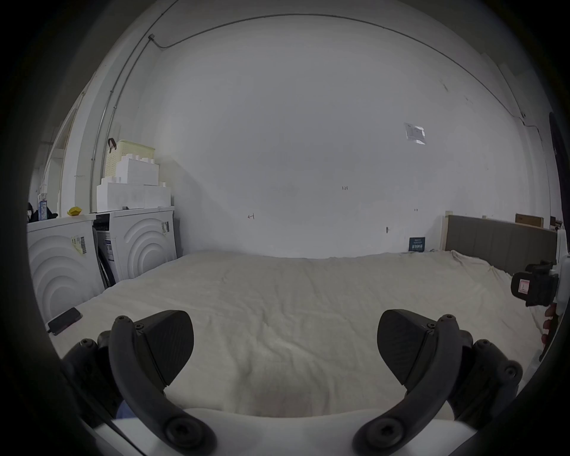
the spot at pixel <188, 104> z distance from camera: 107.5 centimeters
the spot at pixel <417, 303> camera distance: 43.8 centimeters
the spot at pixel <233, 195> distance to camera: 115.3 centimeters
the spot at pixel <188, 104> to the spot at pixel <347, 207> dist: 162.3 centimeters
the spot at pixel <191, 246> camera depth: 123.0 centimeters
